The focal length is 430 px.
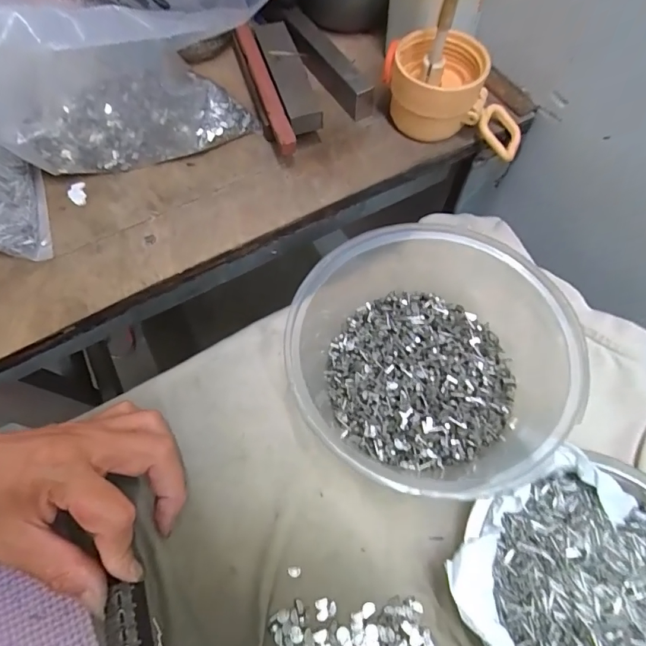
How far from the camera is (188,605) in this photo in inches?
8.77

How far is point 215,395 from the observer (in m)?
0.27

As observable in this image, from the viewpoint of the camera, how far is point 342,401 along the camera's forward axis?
0.851 ft

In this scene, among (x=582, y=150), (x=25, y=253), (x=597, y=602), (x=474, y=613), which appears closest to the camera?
(x=474, y=613)

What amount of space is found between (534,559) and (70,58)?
0.47 meters

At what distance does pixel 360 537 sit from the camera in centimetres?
23.9

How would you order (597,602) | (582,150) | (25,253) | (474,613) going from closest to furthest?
(474,613) < (597,602) < (25,253) < (582,150)

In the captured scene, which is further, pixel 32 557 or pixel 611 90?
pixel 611 90

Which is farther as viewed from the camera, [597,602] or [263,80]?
[263,80]

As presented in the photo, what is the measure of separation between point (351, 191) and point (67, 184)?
0.21m

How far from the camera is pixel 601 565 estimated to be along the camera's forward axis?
225mm

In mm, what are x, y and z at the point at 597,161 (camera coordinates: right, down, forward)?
(239, -141, 376)

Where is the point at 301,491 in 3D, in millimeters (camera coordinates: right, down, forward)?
(-12, 96, 246)

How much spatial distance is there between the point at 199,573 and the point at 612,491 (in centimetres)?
22.8

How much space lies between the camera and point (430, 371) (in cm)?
24.1

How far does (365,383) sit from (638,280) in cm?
42.5

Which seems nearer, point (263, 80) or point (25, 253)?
point (25, 253)

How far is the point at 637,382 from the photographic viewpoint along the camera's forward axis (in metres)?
0.27

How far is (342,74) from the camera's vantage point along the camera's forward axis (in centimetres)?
32.1

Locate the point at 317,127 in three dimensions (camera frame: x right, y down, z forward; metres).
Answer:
(-0.004, -0.143, 0.317)

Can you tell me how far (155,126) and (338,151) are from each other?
0.14 metres

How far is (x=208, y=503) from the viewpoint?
244 mm

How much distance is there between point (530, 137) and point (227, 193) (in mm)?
251
